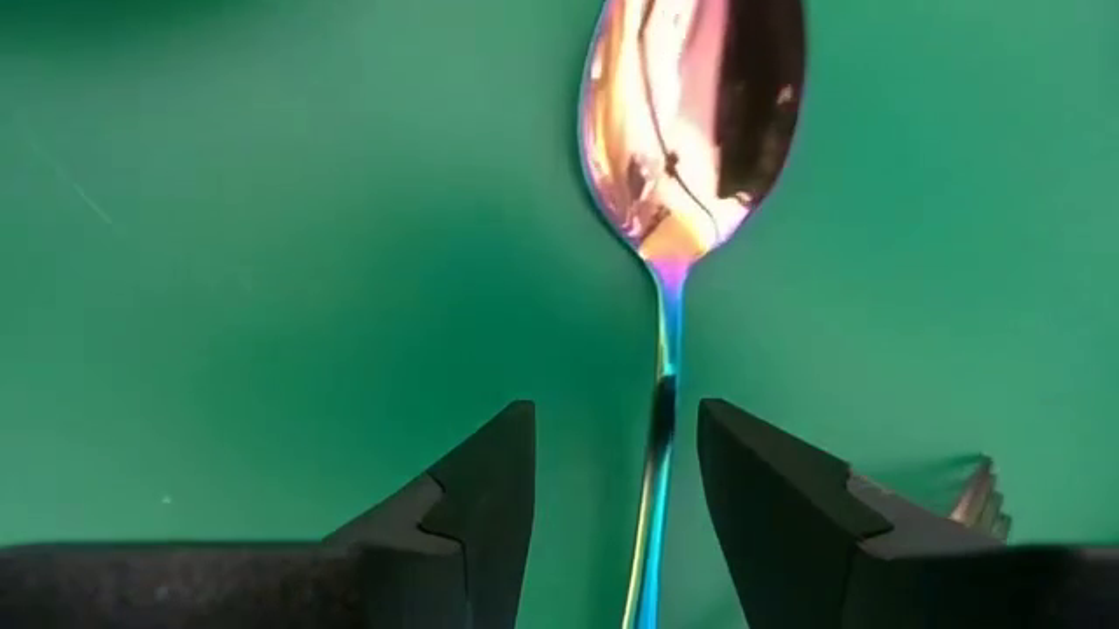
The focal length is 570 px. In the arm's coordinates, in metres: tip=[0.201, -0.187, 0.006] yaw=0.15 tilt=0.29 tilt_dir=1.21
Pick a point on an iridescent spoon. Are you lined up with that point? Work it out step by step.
Iridescent spoon: at (689, 123)
Spot straight below the gripper: (601, 395)
Gap right in the image ≈ 0.015 m
Gap up in the image ≈ 0.056 m
Image right, in the arm's axes = (cos(yaw), sin(yaw)) = (cos(0.15), sin(0.15)) = (0.989, 0.149)
Image up, in the arm's axes = (-sin(yaw), cos(yaw)) = (-0.149, 0.989)
Move = gap right × image right + gap up × image up = 0.015 × (0.989, 0.149) + 0.056 × (-0.149, 0.989) = (0.006, 0.058) m
Target = tip + move = (0.201, -0.187) + (0.006, 0.058) = (0.207, -0.129) m
Length of the move = √(0.006² + 0.058²) = 0.058 m
Lined up (within 0.02 m)? 0.058 ≥ 0.02, so no
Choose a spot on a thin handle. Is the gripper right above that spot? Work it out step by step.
Thin handle: at (661, 402)
Spot straight below the gripper: (601, 395)
Gap right in the image ≈ 0.014 m
Gap up in the image ≈ -0.002 m
Image right, in the arm's axes = (cos(yaw), sin(yaw)) = (cos(0.15), sin(0.15)) = (0.989, 0.149)
Image up, in the arm's axes = (-sin(yaw), cos(yaw)) = (-0.149, 0.989)
Move = gap right × image right + gap up × image up = 0.014 × (0.989, 0.149) + (-0.002) × (-0.149, 0.989) = (0.014, 0.000) m
Target = tip + move = (0.201, -0.187) + (0.014, 0.000) = (0.215, -0.187) m
Length of the move = √(0.014² + 0.000²) = 0.014 m
Lined up (within 0.02 m)? 0.014 < 0.02, so yes
